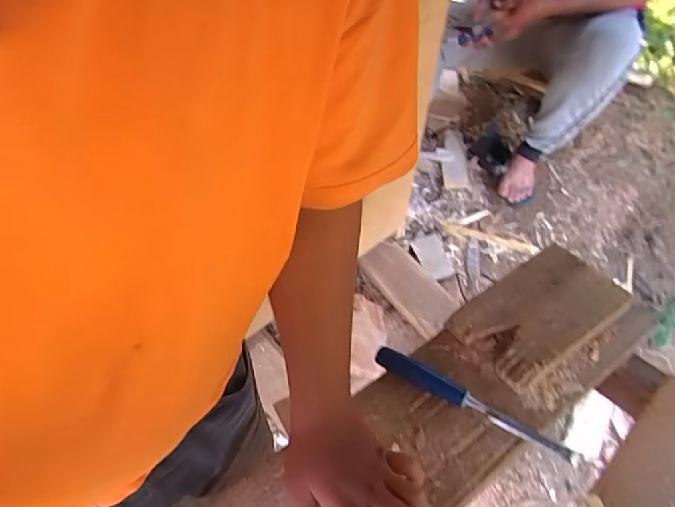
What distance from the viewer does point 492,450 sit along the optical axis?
0.529 m

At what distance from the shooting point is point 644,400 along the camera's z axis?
0.600m

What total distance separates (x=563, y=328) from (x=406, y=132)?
0.353 metres

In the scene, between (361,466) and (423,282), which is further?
(423,282)

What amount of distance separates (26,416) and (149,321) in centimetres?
6.7

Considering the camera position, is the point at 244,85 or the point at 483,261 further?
the point at 483,261

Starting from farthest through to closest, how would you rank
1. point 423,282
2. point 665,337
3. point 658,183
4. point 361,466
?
point 658,183 → point 665,337 → point 423,282 → point 361,466

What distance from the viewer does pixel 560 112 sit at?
1.524 meters

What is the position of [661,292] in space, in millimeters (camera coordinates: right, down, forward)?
(1080, 130, 1677)

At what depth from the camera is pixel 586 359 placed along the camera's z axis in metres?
0.584

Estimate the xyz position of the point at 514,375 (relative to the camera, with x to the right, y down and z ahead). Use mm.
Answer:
(193, 133, 549)

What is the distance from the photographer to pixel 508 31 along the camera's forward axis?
62.50 inches

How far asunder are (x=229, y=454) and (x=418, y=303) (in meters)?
0.928

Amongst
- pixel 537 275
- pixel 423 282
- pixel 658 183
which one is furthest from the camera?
pixel 658 183

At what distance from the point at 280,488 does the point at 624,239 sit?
1537 millimetres

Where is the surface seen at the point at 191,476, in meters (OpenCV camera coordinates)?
(-0.142, 0.218, 0.491)

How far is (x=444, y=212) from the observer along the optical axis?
165.3 cm

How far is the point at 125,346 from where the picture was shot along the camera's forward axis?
259 mm

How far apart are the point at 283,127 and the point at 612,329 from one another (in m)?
0.521

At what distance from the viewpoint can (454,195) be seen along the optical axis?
1.702 meters

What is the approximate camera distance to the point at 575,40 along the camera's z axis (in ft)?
4.873

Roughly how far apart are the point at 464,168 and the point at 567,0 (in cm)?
57.7

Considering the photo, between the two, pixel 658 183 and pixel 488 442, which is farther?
pixel 658 183
